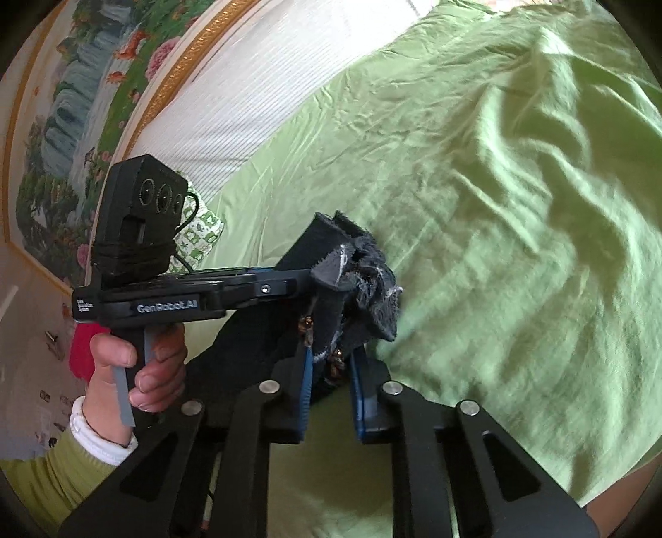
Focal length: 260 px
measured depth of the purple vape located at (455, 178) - Not in frame.
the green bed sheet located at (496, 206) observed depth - 9.4 cm.
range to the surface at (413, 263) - 12.3 cm.
